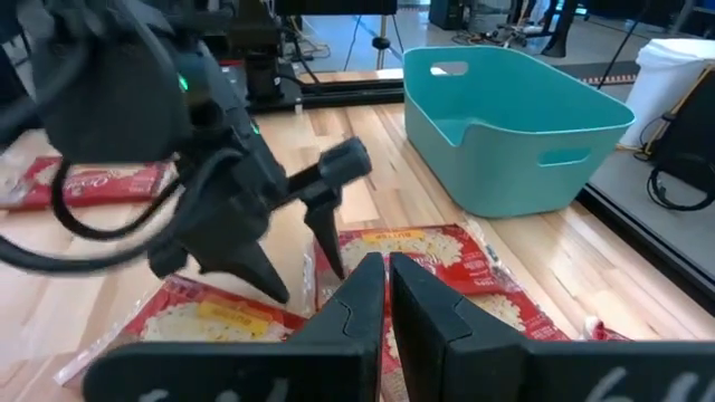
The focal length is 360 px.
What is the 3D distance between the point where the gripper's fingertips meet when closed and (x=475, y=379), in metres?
0.059

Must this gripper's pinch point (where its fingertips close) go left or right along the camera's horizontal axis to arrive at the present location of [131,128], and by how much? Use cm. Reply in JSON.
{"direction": "left", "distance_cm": 11.4}

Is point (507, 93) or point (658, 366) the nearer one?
point (658, 366)

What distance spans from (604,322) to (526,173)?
15.1cm

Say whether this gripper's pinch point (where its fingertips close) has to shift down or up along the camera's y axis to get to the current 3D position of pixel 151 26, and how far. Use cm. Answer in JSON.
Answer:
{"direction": "up", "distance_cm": 9.9}

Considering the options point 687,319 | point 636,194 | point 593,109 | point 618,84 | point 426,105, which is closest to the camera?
point 687,319

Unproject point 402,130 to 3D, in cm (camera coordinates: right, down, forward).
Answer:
(7.6, -11.8, 58.4)

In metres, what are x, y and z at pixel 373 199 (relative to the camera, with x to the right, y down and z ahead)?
(0.021, -0.004, 0.437)

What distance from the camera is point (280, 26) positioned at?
546 millimetres

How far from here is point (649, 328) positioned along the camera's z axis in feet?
1.018

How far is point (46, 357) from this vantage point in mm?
267

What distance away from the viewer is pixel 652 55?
2031 mm

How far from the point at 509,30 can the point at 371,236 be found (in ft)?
15.401

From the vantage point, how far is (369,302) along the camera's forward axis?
73 mm

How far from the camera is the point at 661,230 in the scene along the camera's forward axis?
165.3cm

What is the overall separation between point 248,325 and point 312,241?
0.118 m

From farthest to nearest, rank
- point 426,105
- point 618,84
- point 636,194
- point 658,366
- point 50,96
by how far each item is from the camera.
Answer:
1. point 618,84
2. point 636,194
3. point 426,105
4. point 50,96
5. point 658,366

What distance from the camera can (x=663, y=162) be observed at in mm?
1996

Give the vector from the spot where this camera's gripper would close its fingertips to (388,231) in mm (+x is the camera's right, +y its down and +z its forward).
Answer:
(22, 11, 260)

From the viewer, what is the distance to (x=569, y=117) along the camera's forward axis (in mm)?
452

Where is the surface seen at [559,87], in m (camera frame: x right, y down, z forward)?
(0.262, -0.149, 0.463)

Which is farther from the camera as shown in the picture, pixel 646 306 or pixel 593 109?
pixel 593 109

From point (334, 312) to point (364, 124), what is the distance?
54.5 cm

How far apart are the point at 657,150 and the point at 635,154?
0.172 m

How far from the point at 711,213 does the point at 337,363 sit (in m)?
2.457

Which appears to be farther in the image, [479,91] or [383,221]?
[479,91]

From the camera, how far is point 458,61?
552mm
